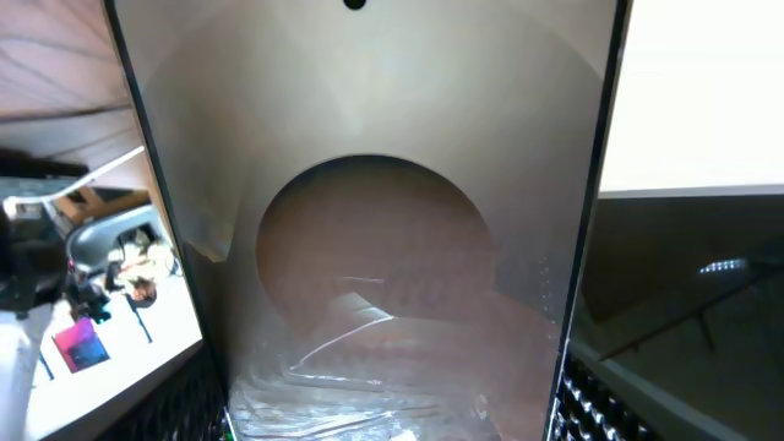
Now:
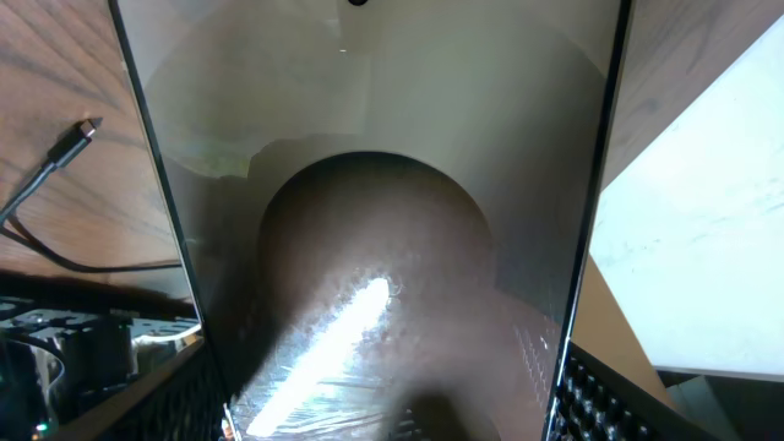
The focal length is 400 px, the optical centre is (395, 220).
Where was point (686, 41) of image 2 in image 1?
out of view
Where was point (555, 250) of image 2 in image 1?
moved
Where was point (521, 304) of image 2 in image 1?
moved
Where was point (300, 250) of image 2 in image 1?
moved
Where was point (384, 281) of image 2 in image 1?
moved
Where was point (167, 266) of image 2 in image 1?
[20, 119]
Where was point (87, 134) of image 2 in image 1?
out of view
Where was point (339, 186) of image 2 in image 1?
moved
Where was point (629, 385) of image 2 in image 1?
on the gripper
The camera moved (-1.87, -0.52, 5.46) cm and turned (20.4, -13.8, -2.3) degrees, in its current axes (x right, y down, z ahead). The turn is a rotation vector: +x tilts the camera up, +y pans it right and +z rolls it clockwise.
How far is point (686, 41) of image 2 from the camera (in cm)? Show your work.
Match in image 1: out of view, so can't triangulate
Depth: about 35.7 cm
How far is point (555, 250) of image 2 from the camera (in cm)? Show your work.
Match in image 1: it moved, so can't triangulate
Depth: about 7.6 cm
